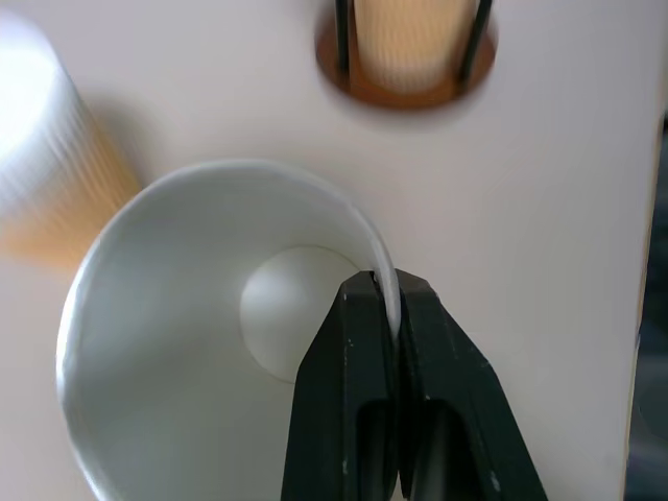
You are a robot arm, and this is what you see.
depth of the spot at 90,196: 17 centimeters
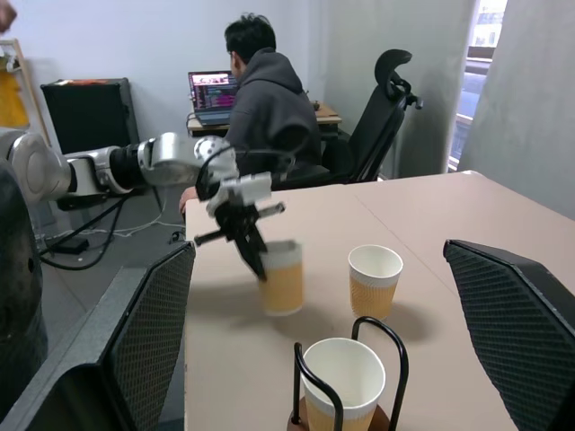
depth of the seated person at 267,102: 119 centimeters
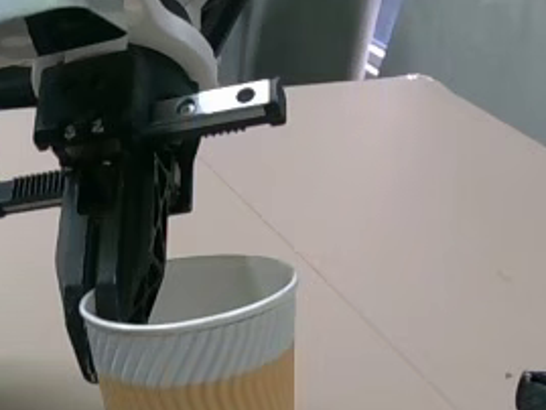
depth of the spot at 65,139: 27 centimeters
